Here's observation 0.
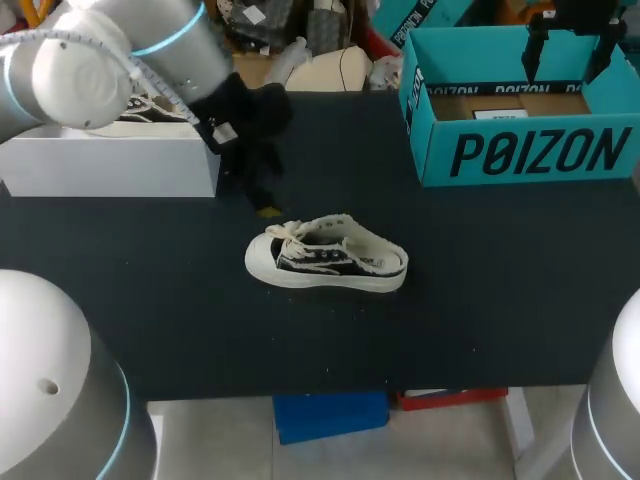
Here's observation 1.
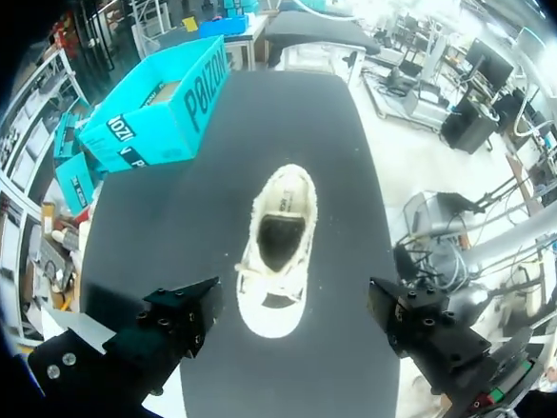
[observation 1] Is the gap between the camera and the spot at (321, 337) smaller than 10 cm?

No

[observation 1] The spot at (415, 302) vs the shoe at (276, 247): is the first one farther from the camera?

No

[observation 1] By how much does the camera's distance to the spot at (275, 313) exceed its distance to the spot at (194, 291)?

14.1 cm more distance.

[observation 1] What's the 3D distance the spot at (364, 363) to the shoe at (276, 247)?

I'd say 24.1 cm.

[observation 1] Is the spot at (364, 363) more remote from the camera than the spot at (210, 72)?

No

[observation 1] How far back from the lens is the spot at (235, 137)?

I'd estimate 42.0 cm.

